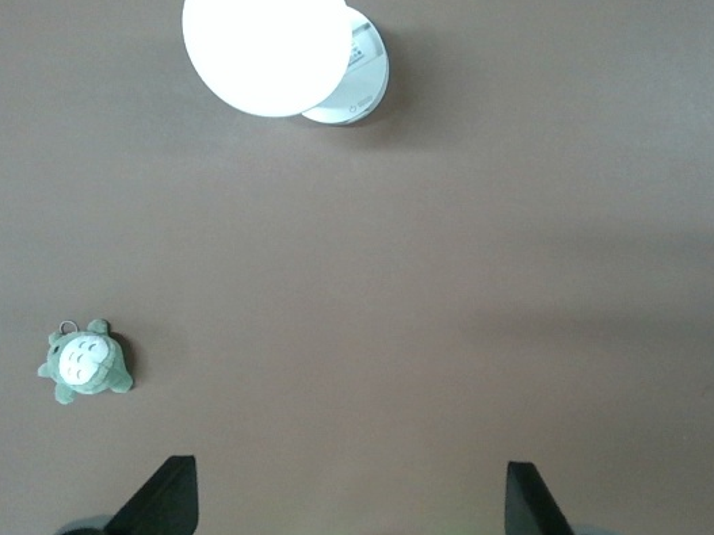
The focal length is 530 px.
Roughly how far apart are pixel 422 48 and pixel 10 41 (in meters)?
0.473

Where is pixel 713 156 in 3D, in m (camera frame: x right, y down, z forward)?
(0.385, -0.120, 0.549)

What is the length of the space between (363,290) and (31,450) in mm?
535

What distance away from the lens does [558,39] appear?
1.805 feet

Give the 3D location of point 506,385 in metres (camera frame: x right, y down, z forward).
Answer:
(0.184, 0.145, 0.632)

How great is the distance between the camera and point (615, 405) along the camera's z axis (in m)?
0.617

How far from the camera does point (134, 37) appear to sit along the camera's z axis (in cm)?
61.5

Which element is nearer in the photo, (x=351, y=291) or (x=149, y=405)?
(x=351, y=291)

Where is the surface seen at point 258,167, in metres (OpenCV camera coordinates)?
(-0.114, -0.116, 0.624)

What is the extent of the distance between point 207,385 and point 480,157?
0.446 m

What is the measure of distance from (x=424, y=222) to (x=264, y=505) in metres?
0.447

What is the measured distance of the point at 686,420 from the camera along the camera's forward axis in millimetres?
608

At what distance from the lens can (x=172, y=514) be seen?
0.134m

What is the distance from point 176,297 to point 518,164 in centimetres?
44.3

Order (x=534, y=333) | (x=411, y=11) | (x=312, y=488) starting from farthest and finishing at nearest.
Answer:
(x=312, y=488), (x=534, y=333), (x=411, y=11)

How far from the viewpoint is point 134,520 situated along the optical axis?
0.380 ft

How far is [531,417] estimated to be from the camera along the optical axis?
25.04 inches

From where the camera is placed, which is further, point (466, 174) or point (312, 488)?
point (312, 488)

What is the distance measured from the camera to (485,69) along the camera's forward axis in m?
0.566

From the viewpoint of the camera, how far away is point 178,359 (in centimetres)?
69.0

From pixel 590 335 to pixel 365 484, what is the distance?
1.143 ft

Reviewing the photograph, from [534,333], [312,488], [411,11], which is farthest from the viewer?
[312,488]

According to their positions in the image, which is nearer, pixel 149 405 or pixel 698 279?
pixel 698 279
